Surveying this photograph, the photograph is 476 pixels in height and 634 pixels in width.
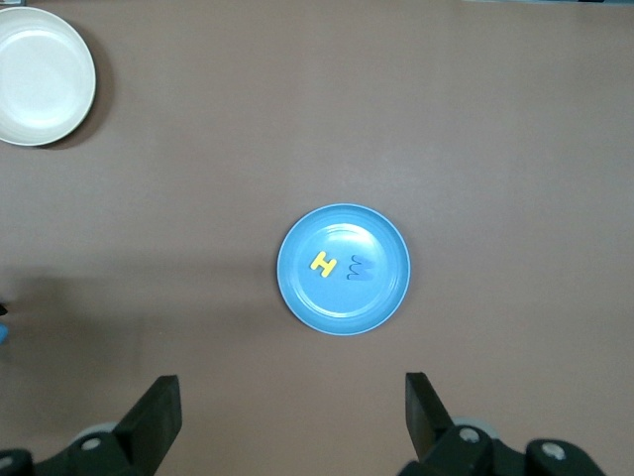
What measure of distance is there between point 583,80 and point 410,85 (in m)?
0.27

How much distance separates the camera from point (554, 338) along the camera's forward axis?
1.962ft

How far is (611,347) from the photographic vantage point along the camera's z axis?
1.962 ft

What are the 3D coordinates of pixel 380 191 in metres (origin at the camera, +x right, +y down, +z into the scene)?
(0.095, -0.073, 0.588)

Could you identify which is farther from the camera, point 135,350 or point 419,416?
point 135,350

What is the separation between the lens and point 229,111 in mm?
583

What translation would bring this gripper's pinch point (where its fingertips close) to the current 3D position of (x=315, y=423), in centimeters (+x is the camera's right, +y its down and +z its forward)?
(0.5, 23.3, 44.2)

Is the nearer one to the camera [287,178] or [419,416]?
[419,416]

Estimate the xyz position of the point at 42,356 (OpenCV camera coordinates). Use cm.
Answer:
(-43.8, 18.5, 60.0)

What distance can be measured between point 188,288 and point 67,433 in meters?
0.31

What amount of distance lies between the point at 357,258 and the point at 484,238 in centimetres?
20.1

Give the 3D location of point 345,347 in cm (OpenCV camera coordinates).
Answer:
(4.1, 16.9, 59.9)

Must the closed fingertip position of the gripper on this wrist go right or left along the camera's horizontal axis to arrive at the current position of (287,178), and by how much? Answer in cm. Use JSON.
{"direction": "left", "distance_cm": 3.7}

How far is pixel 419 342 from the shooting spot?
59.9 cm

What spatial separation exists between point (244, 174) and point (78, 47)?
30.6 cm

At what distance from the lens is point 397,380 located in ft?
1.97

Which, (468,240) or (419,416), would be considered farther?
(468,240)

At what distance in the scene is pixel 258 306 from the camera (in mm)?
596

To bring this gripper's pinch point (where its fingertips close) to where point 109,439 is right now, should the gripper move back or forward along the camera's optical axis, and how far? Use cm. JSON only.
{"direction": "back", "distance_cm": 5.8}

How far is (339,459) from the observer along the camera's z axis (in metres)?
0.61

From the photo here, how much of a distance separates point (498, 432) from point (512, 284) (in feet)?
0.79

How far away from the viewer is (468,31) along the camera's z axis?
0.58 meters

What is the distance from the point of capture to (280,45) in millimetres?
578

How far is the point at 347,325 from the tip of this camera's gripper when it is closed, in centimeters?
42.8

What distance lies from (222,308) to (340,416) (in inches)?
9.95
